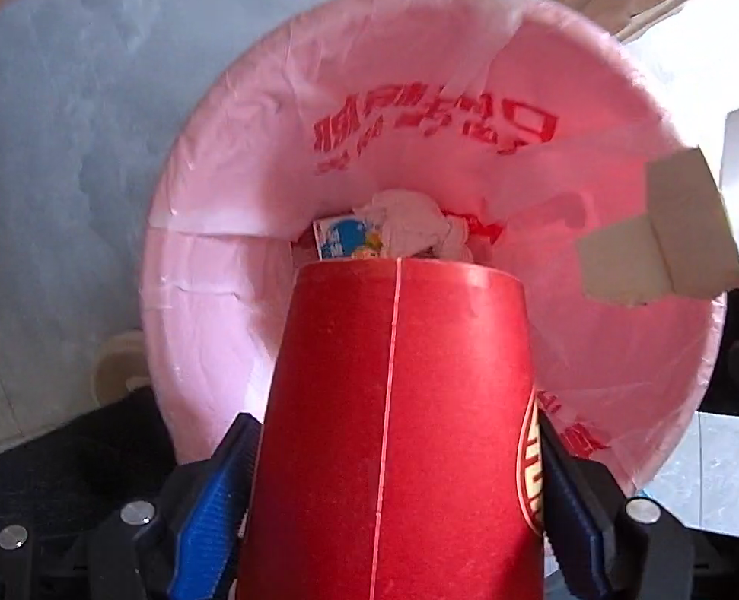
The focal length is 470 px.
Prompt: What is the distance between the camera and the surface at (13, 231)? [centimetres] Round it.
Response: The distance between the lens and the surface at (13, 231) is 40 centimetres.

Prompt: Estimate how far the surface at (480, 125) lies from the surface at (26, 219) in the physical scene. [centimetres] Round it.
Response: Measured in 3D, the distance from the surface at (26, 219) to the surface at (480, 125) is 46 centimetres.

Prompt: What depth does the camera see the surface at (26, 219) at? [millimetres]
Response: The camera is separated from the surface at (26, 219) by 402 millimetres.

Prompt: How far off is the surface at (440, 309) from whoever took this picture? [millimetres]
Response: The distance from the camera to the surface at (440, 309) is 82 millimetres.

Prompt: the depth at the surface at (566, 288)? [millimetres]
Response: Relative to the camera, the surface at (566, 288) sits at a depth of 297 millimetres.

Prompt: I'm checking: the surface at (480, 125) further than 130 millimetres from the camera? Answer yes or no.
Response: yes

